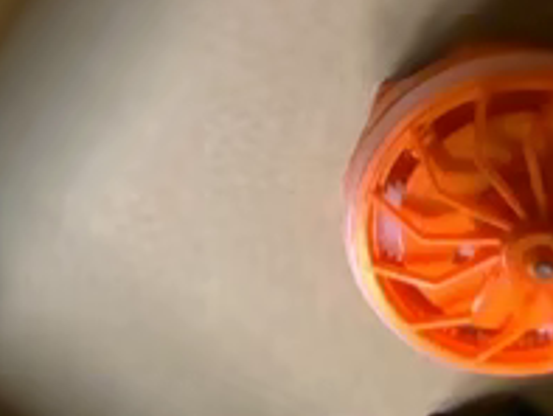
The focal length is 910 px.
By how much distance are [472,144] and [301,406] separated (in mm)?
71

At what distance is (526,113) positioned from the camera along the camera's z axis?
137 millimetres

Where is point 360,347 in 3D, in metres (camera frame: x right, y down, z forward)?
(0.016, 0.026, 0.178)

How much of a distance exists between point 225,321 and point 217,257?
14 millimetres

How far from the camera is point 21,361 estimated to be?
182 millimetres

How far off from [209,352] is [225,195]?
0.033m

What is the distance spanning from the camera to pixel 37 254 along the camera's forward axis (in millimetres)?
174

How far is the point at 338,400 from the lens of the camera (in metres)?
0.183

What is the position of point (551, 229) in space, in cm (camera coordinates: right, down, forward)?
(4.0, 0.3, 14.0)

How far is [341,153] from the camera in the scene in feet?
0.538

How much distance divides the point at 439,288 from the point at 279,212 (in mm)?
37

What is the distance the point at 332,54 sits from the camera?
0.157m

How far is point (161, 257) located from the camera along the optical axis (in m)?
0.173

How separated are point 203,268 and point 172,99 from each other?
1.31 inches

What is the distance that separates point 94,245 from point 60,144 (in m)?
0.021

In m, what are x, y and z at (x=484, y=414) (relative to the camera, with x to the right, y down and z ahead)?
(0.039, 0.039, 0.182)

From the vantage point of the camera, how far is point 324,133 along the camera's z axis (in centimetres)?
16.3

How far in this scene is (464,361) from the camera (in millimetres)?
150
